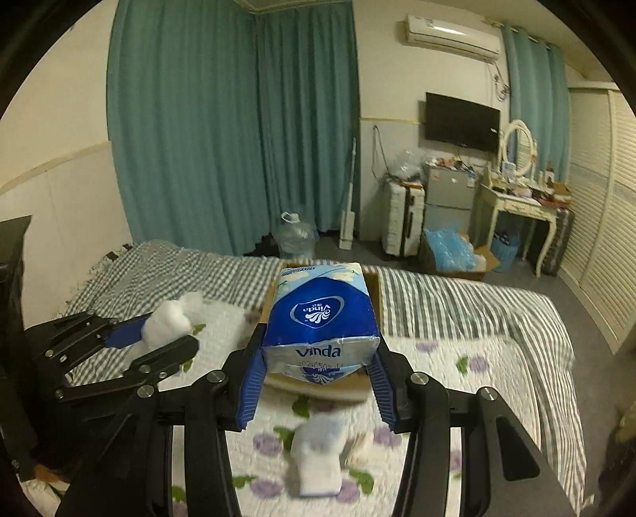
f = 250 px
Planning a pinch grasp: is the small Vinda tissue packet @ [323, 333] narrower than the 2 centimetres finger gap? no
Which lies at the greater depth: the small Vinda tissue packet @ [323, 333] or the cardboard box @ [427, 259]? cardboard box
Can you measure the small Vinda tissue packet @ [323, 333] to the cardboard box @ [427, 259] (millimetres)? 1709
